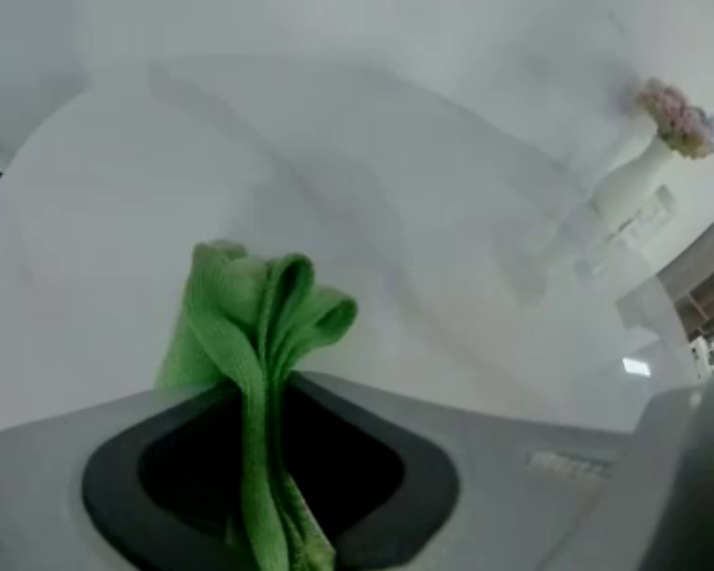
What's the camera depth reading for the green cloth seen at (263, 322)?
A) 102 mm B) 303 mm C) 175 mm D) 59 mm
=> A
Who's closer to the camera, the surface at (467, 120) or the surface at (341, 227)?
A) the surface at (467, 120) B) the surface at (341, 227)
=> B
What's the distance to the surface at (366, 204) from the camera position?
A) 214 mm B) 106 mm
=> A
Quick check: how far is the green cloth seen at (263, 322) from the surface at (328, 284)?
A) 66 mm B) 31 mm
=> A
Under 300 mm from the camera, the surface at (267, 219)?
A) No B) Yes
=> B
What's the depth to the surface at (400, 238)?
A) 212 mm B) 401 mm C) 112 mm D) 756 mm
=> A
